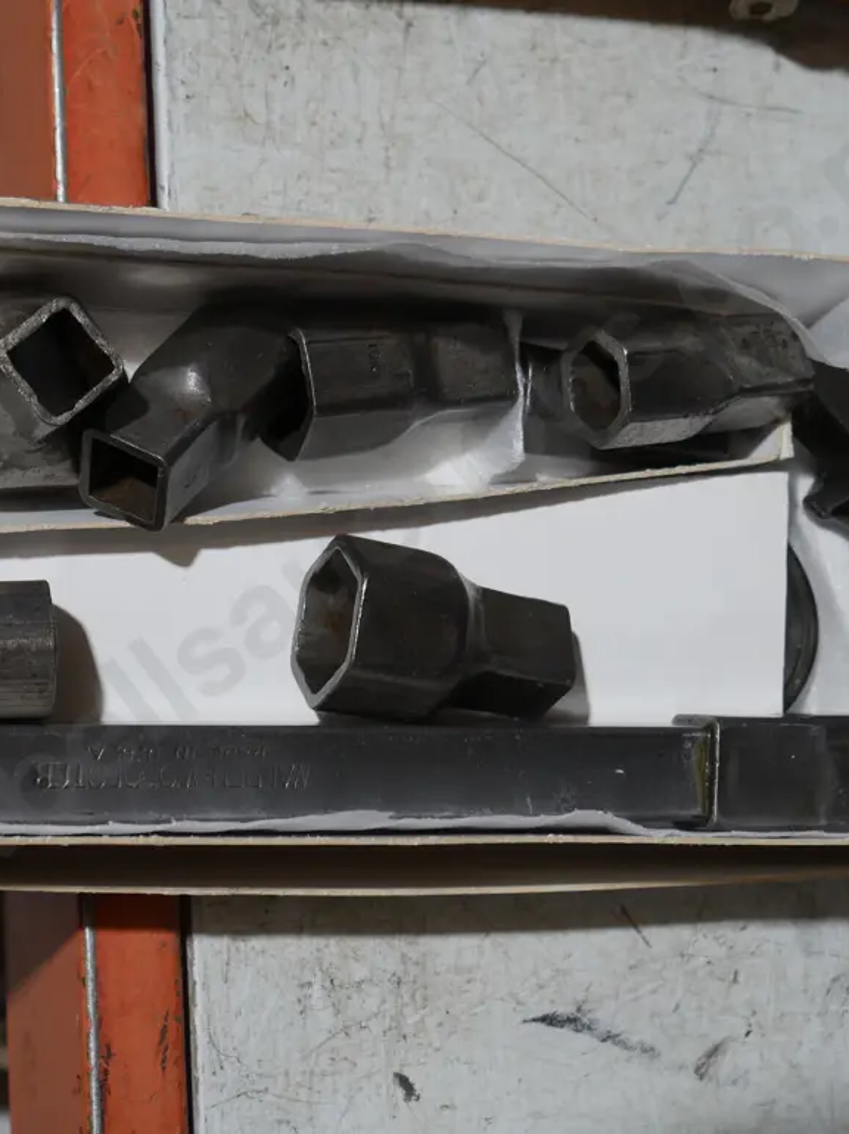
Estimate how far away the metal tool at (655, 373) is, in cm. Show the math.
Opposite edges: (533, 387), (812, 360)
True size parallel to the image plane ≈ 6.3 cm
Size in the image = √((812 − 533)² + (387 − 360)²) = 280 px
Focal length ≈ 2530 px
Distance from the camera = focal length × true size / size in the image = 2530 × 6.3 / 280 = 56.9 cm
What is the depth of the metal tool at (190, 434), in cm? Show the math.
Opposite edges: (93, 509), (279, 323)
True size parallel to the image plane ≈ 5.7 cm
Size in the image = √((279 − 93)² + (509 − 323)²) = 263 px
Distance from the camera = focal length × true size / size in the image = 2530 × 5.7 / 263 = 54.8 cm
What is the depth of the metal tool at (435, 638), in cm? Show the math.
Opposite edges: (296, 617), (579, 661)
True size parallel to the image plane ≈ 6.2 cm
Size in the image = √((579 − 296)² + (661 − 617)²) = 286 px
Distance from the camera = focal length × true size / size in the image = 2530 × 6.2 / 286 = 54.8 cm
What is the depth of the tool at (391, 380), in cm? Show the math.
Opposite edges: (272, 422), (518, 395)
True size parallel to the image plane ≈ 5.4 cm
Size in the image = √((518 − 272)² + (422 − 395)²) = 247 px
Distance from the camera = focal length × true size / size in the image = 2530 × 5.4 / 247 = 55.3 cm
